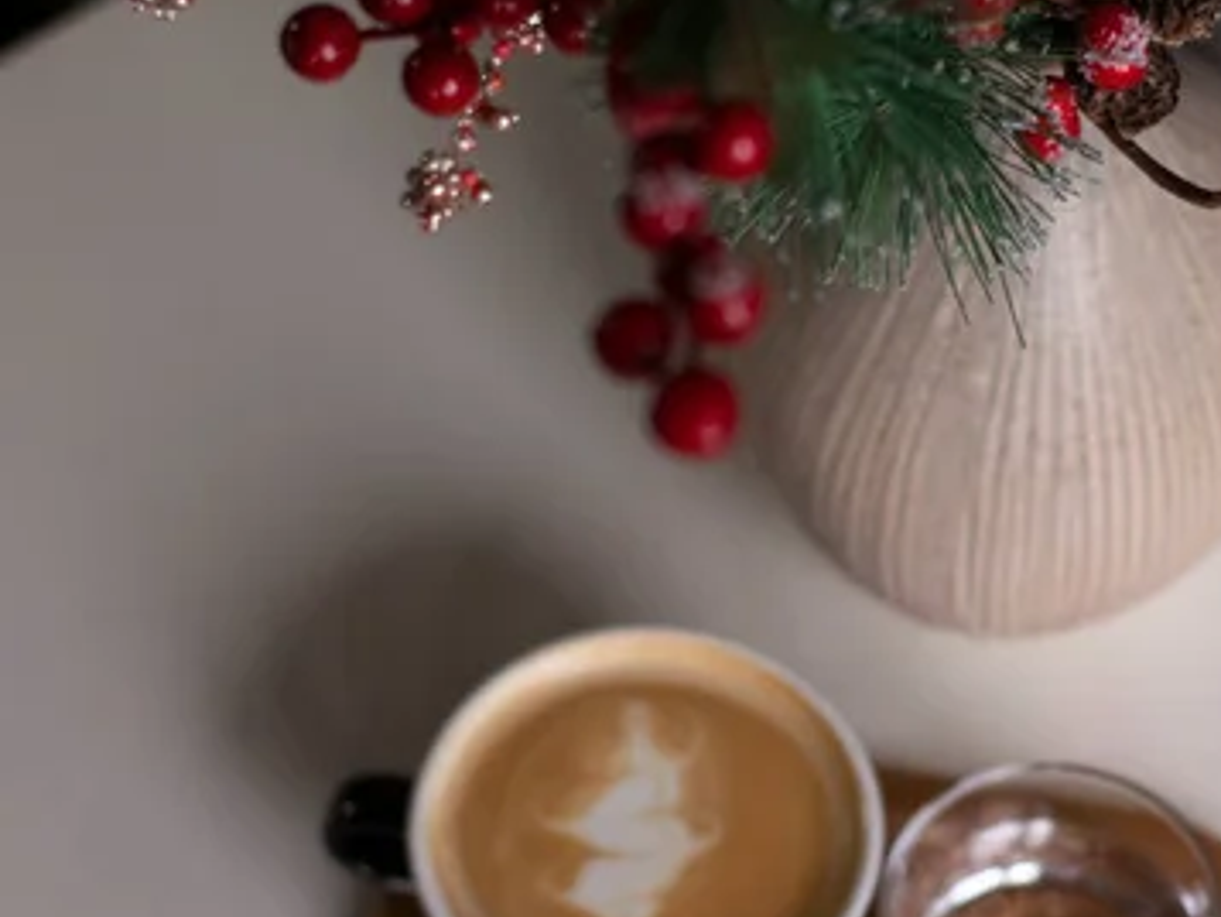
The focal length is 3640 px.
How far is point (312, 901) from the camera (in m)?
0.791
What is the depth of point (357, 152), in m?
0.898
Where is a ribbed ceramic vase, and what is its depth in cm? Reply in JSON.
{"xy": [1058, 395], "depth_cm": 74.7}
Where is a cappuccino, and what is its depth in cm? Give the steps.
Pixel: (648, 833)
Endpoints: (429, 850), (856, 812)
Size in the image = sqrt((856 - 429)^2 + (850 - 812)^2) = 429 px
Physical size: about 9.1 cm
Depth = focal length * physical size / size in the image = 3640 * 9.1 / 429 = 77.2 cm
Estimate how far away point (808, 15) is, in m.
0.561
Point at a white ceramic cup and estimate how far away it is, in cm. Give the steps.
Pixel: (408, 857)
Endpoints: (340, 795), (867, 905)
Size in the image = sqrt((867 - 340)^2 + (905 - 795)^2) = 538 px
Physical size: about 11.3 cm
Depth = focal length * physical size / size in the image = 3640 * 11.3 / 538 = 76.5 cm
